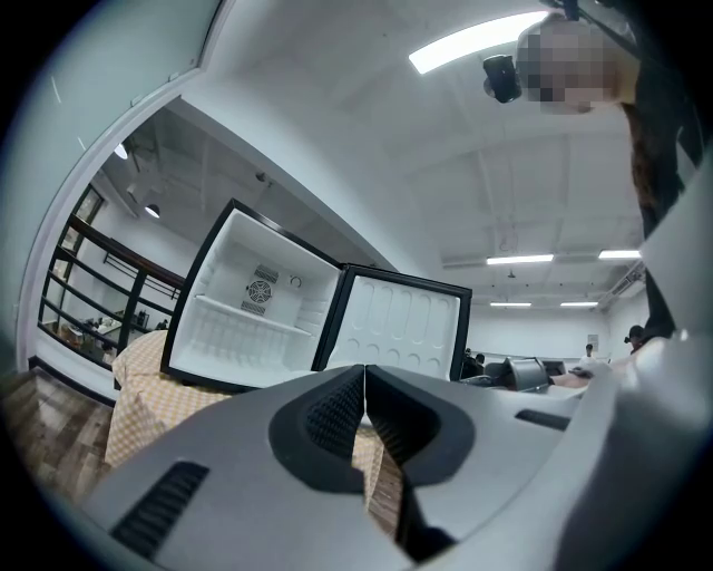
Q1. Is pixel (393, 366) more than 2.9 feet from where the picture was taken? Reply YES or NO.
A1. NO

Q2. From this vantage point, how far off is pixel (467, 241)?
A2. 11.3 feet

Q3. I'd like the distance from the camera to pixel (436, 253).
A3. 12.5 feet

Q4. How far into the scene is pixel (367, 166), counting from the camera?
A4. 6.8 feet

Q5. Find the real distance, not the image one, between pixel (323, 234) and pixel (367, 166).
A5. 5.6 feet

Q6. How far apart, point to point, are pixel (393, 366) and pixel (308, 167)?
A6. 6.0 feet

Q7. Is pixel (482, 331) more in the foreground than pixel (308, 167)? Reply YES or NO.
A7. NO

